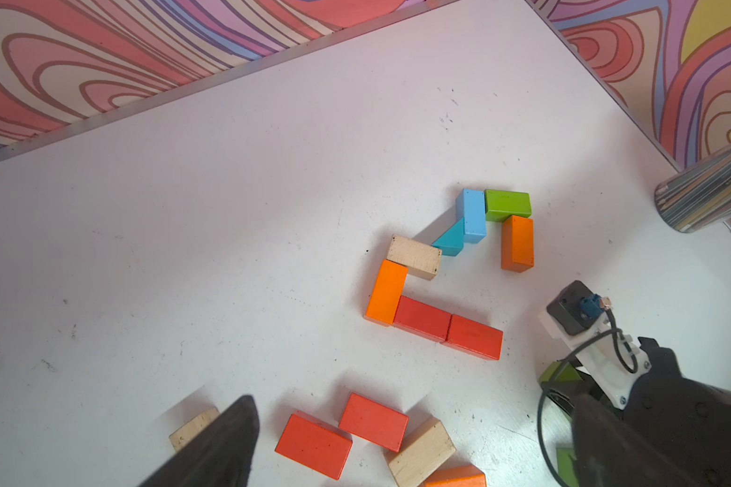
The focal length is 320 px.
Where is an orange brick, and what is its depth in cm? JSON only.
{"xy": [391, 276], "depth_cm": 33.5}
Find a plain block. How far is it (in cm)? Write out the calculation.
Pixel: (369, 420)
Opposite edges: (344, 409), (404, 434)
Size in pixels = √((404 - 344)² + (434 - 409)²) = 65 px
True size ≈ 5.9 cm
Depth = focal length × true size / size in pixels = 320 × 5.9 / 65 = 29.0 cm
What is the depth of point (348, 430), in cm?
28.2
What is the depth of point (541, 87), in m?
0.52
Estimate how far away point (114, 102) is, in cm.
37.1
